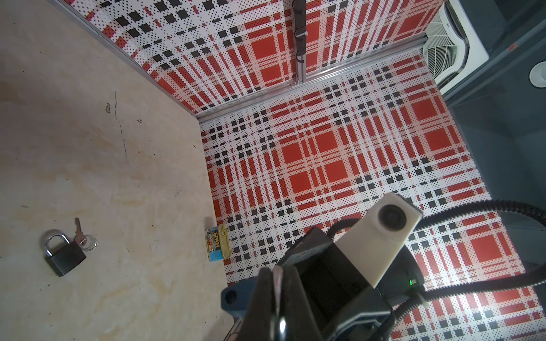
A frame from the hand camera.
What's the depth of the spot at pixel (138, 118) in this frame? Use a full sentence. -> The image puts the spot at pixel (138, 118) at a depth of 0.469 metres.
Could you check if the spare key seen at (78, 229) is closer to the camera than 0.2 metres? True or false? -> False.
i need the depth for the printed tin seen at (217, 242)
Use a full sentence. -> In camera coordinates, the printed tin seen at (217, 242) has a depth of 0.602 metres.
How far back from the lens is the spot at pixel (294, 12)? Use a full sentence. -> The estimated depth of the spot at pixel (294, 12) from the camera is 0.485 metres.
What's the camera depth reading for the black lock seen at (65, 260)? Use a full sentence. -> The black lock seen at (65, 260) lies at roughly 0.260 metres from the camera.
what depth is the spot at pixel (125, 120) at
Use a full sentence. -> The z-distance from the camera to the spot at pixel (125, 120) is 0.430 metres.
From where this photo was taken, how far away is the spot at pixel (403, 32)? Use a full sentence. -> The spot at pixel (403, 32) appears at a camera distance of 0.694 metres.
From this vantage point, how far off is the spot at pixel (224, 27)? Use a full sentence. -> In this image, the depth of the spot at pixel (224, 27) is roughly 0.524 metres.
